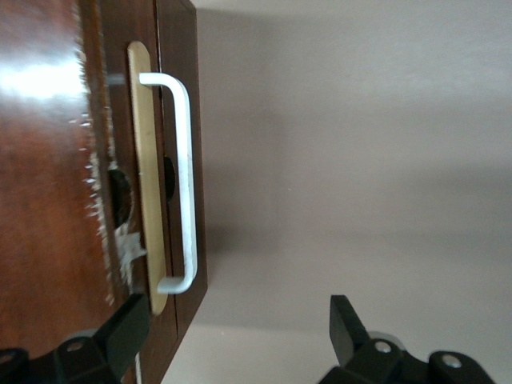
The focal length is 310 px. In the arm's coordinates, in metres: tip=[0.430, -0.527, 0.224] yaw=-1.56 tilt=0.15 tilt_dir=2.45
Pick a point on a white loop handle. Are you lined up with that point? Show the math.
White loop handle: pixel (171, 286)
Where the gripper would land: (267, 209)
Offset right in the picture ≈ -0.066 m
Offset up in the picture ≈ -0.024 m
Picture right, in the arm's axes = (cos(yaw), sin(yaw)) = (cos(-1.56), sin(-1.56)) = (0.011, -1.000)
Picture up, in the arm's axes = (-sin(yaw), cos(yaw)) = (1.000, 0.011)
Move = offset right × picture right + offset up × picture up = -0.066 × (0.011, -1.000) + (-0.024) × (1.000, 0.011) = (-0.025, 0.066) m
Goal = tip + move = (0.430, -0.527) + (-0.025, 0.066) = (0.405, -0.461) m
Distance to move = √((-0.025)² + 0.066²) = 0.071 m
Lined up (within 0.02 m)? 0.071 ≥ 0.02, so no
